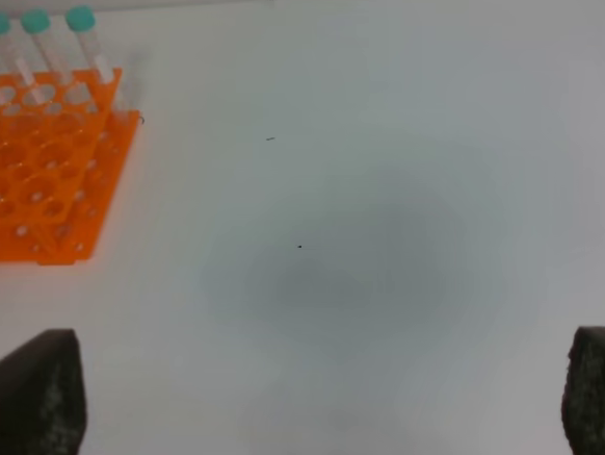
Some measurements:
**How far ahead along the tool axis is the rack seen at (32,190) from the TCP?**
about 0.341 m

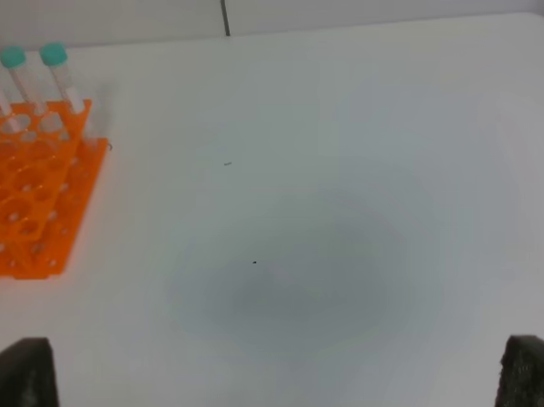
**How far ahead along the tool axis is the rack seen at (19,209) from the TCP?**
about 0.342 m

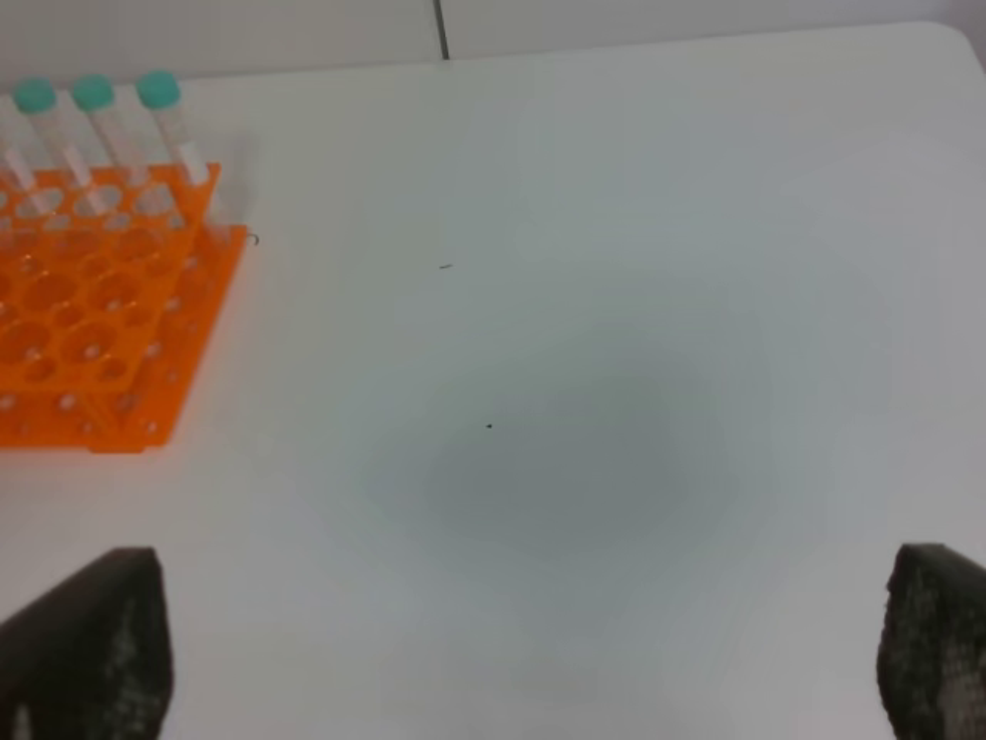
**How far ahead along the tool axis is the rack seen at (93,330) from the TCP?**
about 0.347 m

